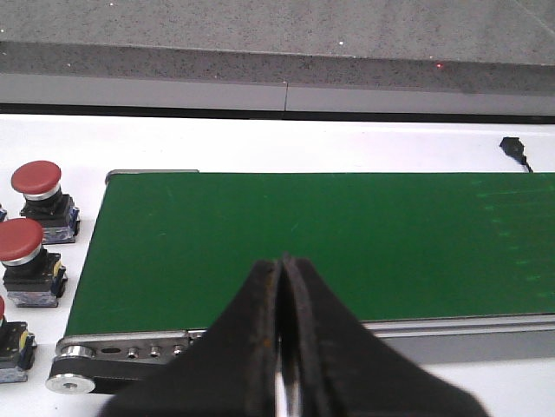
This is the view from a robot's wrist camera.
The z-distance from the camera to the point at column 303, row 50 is 50.6 centimetres.
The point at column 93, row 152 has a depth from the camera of 49.2 centimetres.
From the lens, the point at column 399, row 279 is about 31.6 centimetres away.
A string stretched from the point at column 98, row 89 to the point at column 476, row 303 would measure 47.0 centimetres.
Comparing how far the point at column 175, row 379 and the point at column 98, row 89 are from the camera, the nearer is the point at column 175, row 379.
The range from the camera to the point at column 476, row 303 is 30.6 centimetres.
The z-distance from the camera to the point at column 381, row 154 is 53.3 centimetres.
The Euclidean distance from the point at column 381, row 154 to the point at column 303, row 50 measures 15.8 centimetres.
